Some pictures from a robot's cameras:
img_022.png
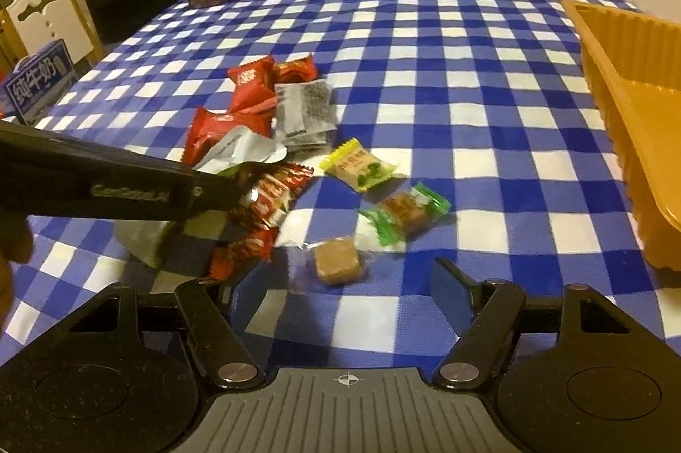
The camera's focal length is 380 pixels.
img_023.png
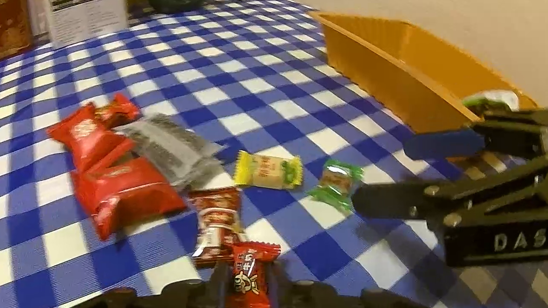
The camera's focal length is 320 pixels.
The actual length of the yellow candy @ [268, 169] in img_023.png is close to 4.8 centimetres.
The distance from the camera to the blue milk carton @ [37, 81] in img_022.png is 67.7 centimetres.
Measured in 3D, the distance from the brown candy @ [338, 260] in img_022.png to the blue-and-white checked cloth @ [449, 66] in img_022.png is 23.2 centimetres.
